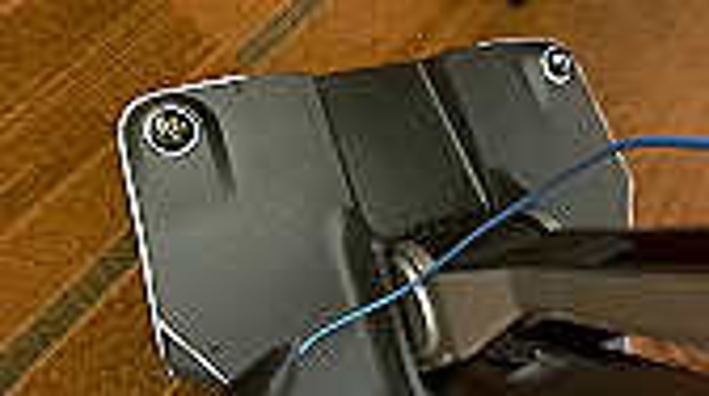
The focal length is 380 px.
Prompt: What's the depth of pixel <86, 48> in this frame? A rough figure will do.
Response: roughly 0.66 m

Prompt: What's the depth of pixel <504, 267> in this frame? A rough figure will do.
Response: roughly 0.29 m

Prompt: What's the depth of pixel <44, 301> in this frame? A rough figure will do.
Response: roughly 0.60 m

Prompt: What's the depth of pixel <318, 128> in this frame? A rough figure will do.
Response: roughly 0.44 m

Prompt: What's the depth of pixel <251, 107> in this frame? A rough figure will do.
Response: roughly 0.42 m

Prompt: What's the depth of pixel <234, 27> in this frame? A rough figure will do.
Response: roughly 0.74 m

